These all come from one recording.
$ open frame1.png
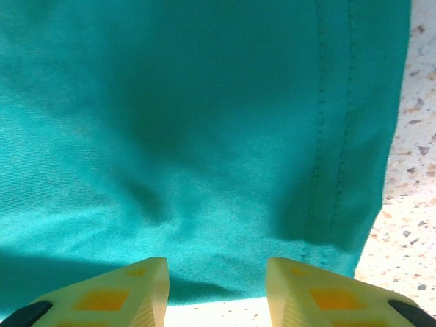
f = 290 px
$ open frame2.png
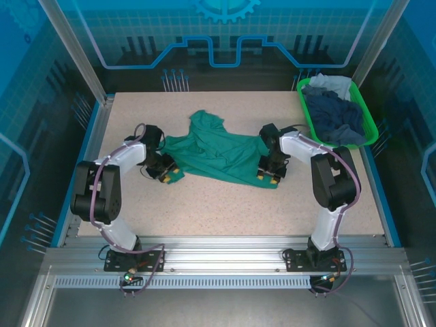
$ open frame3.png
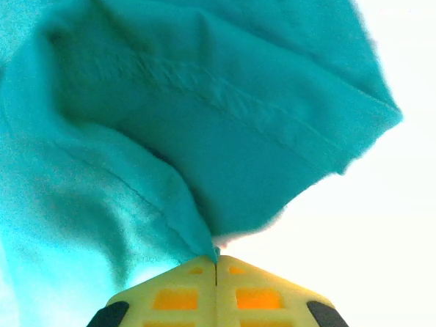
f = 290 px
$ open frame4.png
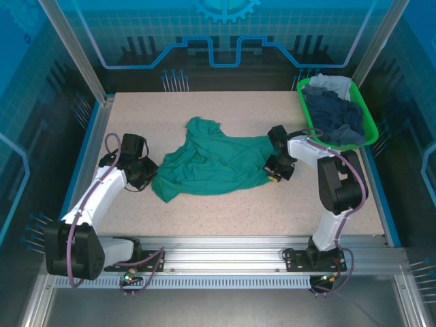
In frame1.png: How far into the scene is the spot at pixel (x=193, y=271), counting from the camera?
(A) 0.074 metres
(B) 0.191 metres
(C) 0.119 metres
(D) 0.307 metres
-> (C) 0.119 metres
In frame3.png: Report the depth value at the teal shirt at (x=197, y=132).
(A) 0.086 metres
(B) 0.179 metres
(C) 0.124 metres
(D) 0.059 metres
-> (A) 0.086 metres
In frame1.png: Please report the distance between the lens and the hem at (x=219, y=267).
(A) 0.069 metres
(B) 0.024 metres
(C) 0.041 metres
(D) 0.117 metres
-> (D) 0.117 metres
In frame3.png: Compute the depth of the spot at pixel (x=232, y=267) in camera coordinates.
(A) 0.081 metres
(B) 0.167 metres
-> (A) 0.081 metres
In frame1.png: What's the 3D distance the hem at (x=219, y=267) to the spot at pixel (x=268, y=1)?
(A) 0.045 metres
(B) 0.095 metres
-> (B) 0.095 metres
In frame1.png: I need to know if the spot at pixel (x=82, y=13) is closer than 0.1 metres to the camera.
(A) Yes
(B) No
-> (A) Yes
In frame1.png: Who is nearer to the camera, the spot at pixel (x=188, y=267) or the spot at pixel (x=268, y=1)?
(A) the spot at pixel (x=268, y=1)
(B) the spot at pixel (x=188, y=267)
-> (A) the spot at pixel (x=268, y=1)
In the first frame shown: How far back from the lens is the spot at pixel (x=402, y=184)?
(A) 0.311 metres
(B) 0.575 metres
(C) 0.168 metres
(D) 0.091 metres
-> (D) 0.091 metres
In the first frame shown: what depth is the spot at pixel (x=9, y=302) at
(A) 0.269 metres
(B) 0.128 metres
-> (B) 0.128 metres
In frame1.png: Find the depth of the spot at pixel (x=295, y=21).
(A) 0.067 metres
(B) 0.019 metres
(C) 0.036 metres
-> (A) 0.067 metres
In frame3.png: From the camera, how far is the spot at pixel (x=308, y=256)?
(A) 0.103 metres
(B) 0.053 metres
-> (A) 0.103 metres
